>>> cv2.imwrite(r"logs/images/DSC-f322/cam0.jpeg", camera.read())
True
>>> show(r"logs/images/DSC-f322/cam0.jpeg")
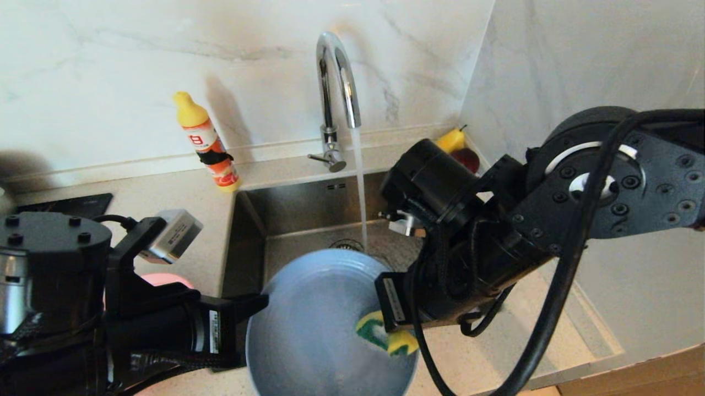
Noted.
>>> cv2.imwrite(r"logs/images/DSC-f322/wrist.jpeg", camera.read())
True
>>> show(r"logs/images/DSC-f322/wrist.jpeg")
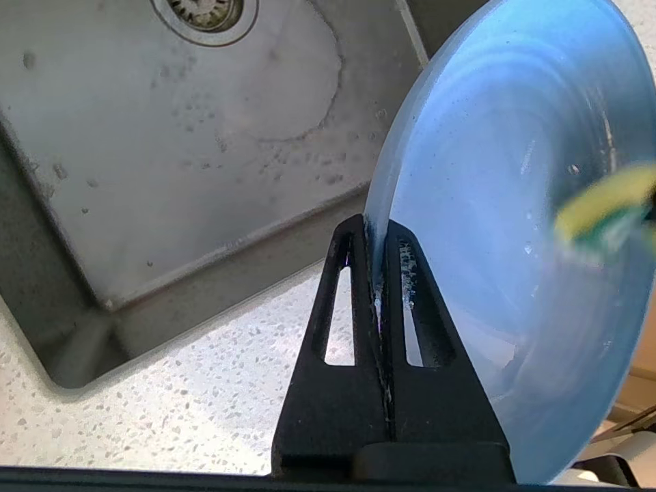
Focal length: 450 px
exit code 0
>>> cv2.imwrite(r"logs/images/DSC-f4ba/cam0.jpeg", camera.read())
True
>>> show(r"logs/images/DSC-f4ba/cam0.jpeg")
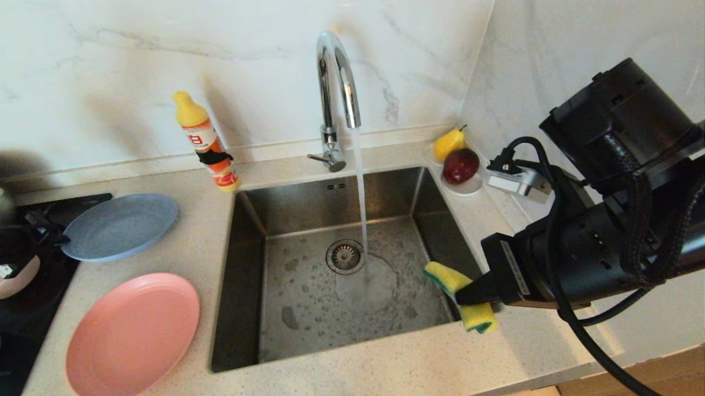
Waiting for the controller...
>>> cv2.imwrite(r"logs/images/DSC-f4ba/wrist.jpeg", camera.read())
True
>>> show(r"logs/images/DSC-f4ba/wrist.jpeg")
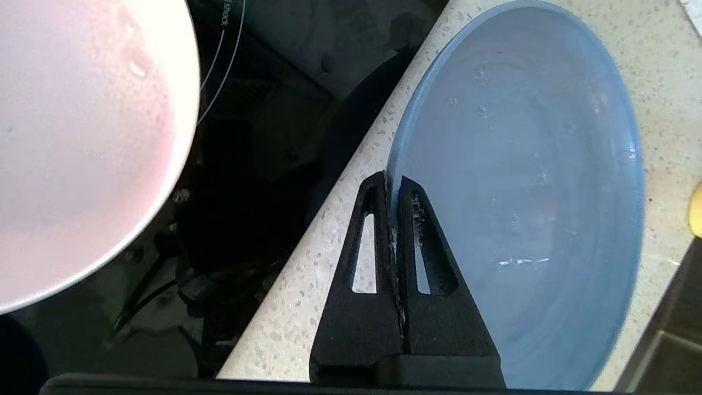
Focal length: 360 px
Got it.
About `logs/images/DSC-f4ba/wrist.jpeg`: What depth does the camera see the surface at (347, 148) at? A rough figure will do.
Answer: approximately 17 centimetres
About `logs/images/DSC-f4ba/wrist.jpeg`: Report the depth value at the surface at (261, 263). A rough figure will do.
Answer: approximately 17 centimetres
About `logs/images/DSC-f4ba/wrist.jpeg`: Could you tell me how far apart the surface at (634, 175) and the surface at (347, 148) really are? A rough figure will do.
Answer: approximately 18 centimetres
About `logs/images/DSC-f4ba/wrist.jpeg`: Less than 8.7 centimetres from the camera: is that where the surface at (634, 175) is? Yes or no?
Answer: no
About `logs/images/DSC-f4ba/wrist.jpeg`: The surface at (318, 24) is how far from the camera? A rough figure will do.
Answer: approximately 16 centimetres
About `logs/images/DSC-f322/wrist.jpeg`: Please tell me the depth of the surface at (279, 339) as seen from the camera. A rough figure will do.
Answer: approximately 29 centimetres
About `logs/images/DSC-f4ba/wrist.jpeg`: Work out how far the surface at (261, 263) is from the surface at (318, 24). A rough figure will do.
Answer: approximately 11 centimetres
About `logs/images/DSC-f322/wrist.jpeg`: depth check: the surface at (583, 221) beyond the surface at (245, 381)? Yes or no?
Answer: no
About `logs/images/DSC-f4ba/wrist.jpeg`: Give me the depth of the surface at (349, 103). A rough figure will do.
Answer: approximately 17 centimetres
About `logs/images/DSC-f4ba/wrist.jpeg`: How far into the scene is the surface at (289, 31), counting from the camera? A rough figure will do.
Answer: approximately 16 centimetres
